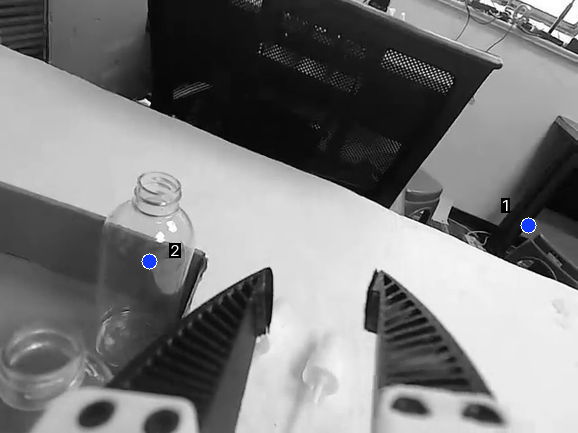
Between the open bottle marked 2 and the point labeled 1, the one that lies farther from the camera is the point labeled 1.
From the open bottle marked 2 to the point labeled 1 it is 2346 mm.
